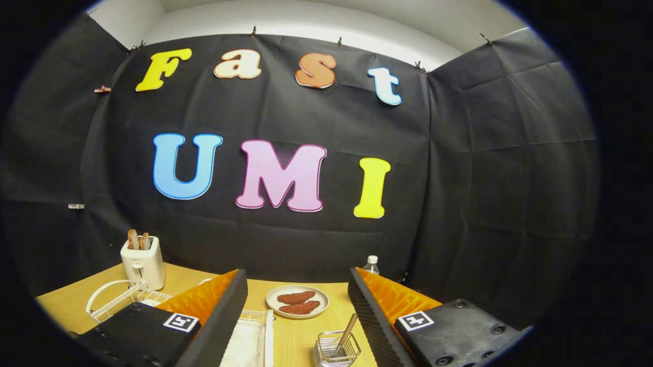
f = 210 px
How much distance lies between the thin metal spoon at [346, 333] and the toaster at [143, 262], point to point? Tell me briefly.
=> Straight line: 58.3cm.
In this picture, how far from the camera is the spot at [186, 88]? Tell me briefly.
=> Looks like 70.9cm.
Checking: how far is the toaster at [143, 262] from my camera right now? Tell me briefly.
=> Somewhere near 38.2cm.
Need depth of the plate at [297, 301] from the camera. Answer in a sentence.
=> The depth is 55.3cm.
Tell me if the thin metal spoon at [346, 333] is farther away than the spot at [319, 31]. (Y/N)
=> N
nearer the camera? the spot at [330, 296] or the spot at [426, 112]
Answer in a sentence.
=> The spot at [330, 296] is nearer.
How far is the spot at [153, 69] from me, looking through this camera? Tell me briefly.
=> Estimated at 64.0cm.
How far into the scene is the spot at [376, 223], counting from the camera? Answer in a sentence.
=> It's roughly 93.4cm from the lens.
